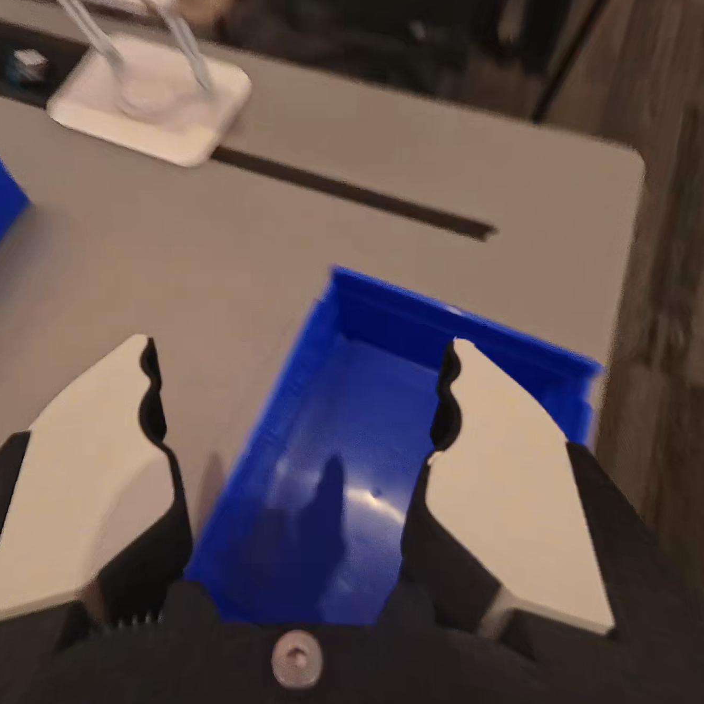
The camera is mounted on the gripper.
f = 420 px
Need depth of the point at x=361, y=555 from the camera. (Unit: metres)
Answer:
The camera sees the point at x=361, y=555 at a depth of 0.36 m.
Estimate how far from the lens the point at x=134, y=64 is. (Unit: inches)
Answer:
The distance from the camera to the point at x=134, y=64 is 22 in.
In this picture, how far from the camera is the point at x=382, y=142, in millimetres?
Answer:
The point at x=382, y=142 sits 531 mm from the camera.
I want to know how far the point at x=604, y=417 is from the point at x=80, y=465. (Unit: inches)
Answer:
The point at x=80, y=465 lies at a distance from the point at x=604, y=417 of about 53 in.
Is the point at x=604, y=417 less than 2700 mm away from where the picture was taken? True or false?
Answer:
true
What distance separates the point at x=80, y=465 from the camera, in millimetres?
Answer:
The depth of the point at x=80, y=465 is 72 mm.
